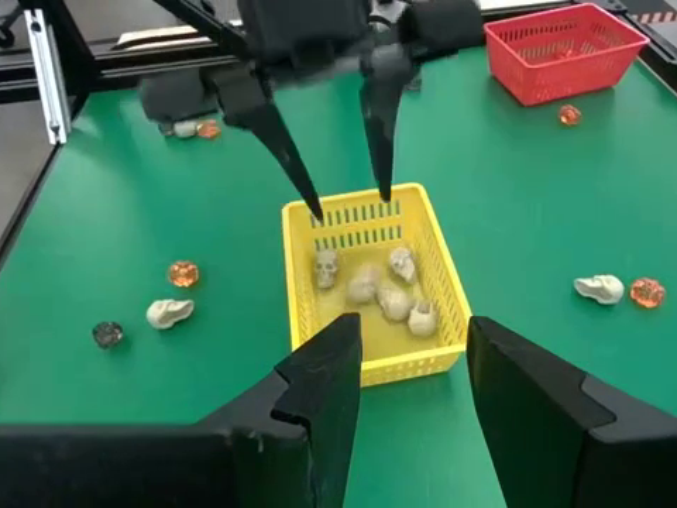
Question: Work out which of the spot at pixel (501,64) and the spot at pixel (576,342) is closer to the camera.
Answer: The spot at pixel (576,342)

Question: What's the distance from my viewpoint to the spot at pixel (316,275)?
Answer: 37.9 centimeters

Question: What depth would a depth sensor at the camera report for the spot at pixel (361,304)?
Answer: 36.5 centimeters

